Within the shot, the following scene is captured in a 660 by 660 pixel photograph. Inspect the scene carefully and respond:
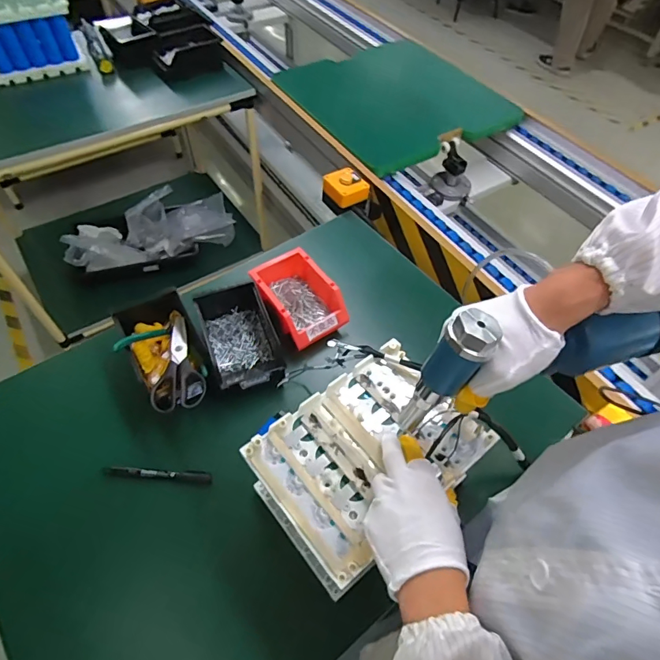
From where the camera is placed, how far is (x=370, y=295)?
0.891 m

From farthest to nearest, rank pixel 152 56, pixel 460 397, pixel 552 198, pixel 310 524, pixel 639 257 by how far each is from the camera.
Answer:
pixel 152 56 > pixel 552 198 > pixel 310 524 > pixel 460 397 > pixel 639 257

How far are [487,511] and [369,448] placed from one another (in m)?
0.164

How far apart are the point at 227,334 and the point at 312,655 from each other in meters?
0.478

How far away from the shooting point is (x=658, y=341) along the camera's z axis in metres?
0.434

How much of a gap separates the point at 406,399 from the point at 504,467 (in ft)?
0.669

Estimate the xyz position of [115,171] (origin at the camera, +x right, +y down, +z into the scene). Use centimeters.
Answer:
(-121.2, -89.8, 254.3)

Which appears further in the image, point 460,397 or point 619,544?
point 460,397

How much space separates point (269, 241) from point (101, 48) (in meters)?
0.813

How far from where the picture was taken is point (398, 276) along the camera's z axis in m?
0.887

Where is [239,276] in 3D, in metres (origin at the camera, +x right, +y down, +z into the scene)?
(-0.187, -0.111, 0.919)

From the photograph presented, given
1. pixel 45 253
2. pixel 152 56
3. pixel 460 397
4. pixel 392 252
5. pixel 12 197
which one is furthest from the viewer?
pixel 12 197

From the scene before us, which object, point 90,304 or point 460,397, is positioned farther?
point 90,304

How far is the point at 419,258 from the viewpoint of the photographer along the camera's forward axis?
0.973 metres

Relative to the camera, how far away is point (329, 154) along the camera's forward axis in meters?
1.132

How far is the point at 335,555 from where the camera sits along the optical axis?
1.419 feet

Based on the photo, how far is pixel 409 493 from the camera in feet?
1.348

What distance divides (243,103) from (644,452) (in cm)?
144.0

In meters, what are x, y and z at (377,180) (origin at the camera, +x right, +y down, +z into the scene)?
(0.110, -0.346, 1.027)

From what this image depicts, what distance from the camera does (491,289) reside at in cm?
81.7

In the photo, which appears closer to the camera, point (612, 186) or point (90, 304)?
point (612, 186)

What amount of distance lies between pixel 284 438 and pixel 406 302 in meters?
0.466

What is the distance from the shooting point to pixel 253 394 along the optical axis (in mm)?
705
